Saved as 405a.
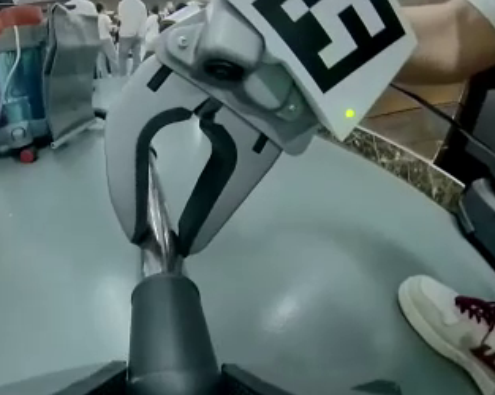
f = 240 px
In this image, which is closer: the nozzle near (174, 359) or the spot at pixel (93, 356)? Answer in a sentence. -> Comparing the nozzle near (174, 359) and the spot at pixel (93, 356), the smaller distance from the camera belongs to the nozzle near (174, 359).
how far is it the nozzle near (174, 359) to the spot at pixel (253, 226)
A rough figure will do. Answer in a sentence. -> From the nozzle near (174, 359) to the spot at pixel (253, 226) it is 37 cm.
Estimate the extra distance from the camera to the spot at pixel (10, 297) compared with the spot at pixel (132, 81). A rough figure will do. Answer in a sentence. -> Along the optical axis, the spot at pixel (10, 297) is offset behind the spot at pixel (132, 81) by 8 cm.
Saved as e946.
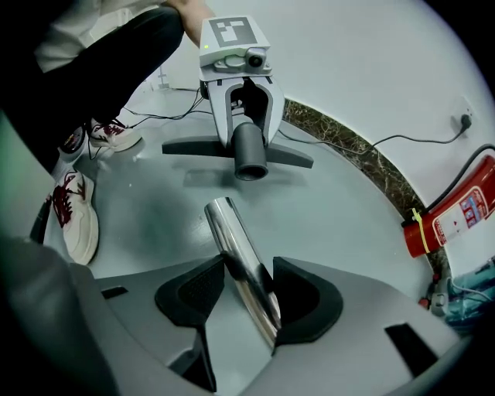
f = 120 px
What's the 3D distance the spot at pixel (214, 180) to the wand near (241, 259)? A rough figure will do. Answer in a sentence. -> Taking depth into account, the spot at pixel (214, 180) and the wand near (241, 259) are 19 cm apart.
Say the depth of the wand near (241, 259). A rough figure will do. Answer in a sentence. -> Measured from the camera, the wand near (241, 259) is 9 cm away.
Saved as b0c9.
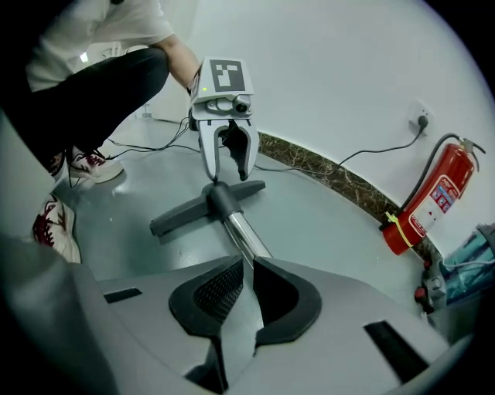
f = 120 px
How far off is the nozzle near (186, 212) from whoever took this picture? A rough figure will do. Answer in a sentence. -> The distance between the lens and the nozzle near (186, 212) is 21 cm.
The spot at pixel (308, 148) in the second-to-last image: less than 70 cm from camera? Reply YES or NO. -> YES
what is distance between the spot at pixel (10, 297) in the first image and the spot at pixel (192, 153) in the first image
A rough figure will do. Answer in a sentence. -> The segment joining the spot at pixel (10, 297) in the first image and the spot at pixel (192, 153) in the first image has a length of 57 cm.
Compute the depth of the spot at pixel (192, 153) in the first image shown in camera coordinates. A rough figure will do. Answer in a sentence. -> The spot at pixel (192, 153) in the first image shown sits 69 cm from the camera.
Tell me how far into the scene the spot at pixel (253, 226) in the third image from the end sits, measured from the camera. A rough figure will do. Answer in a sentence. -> From where the picture was taken, the spot at pixel (253, 226) in the third image from the end is about 44 cm away.
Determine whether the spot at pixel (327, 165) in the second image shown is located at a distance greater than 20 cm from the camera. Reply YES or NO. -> YES
